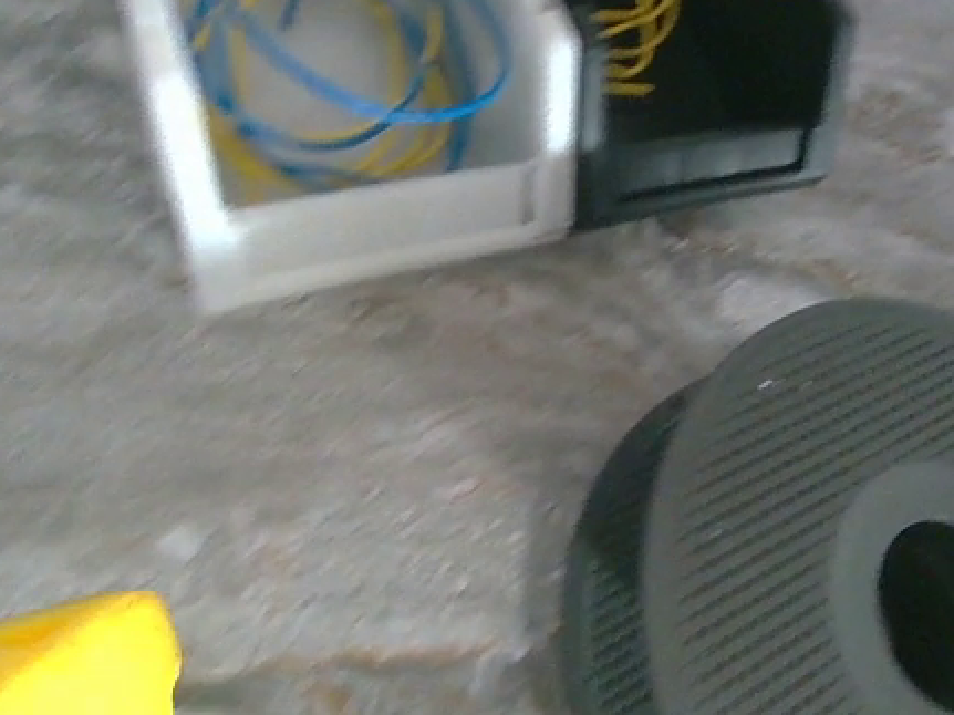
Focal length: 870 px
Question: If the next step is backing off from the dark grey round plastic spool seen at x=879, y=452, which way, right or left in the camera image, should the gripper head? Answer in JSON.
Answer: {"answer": "left"}

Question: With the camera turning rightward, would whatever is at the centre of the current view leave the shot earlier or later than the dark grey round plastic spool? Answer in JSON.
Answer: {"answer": "earlier"}

